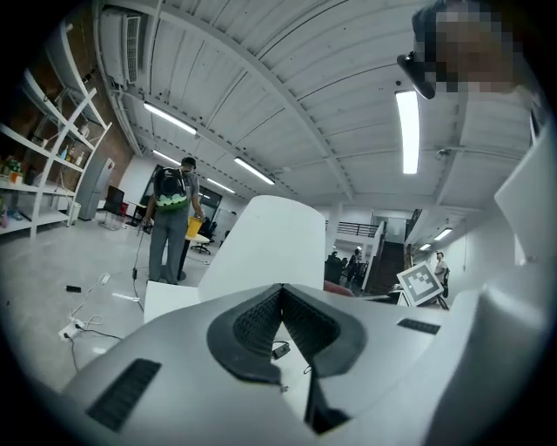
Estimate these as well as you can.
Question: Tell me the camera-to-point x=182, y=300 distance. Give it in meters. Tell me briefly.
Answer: It's about 0.4 meters away.

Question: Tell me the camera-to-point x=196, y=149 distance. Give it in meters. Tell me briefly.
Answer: It's about 3.3 meters away.

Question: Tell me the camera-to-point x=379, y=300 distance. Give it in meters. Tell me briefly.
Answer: It's about 0.2 meters away.

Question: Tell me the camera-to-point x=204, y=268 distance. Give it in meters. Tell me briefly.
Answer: It's about 2.7 meters away.

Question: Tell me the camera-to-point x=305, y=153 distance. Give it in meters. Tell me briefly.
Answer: It's about 2.5 meters away.

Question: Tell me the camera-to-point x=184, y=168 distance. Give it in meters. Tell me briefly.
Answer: It's about 1.4 meters away.

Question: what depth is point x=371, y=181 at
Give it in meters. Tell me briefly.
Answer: 2.5 meters or so.

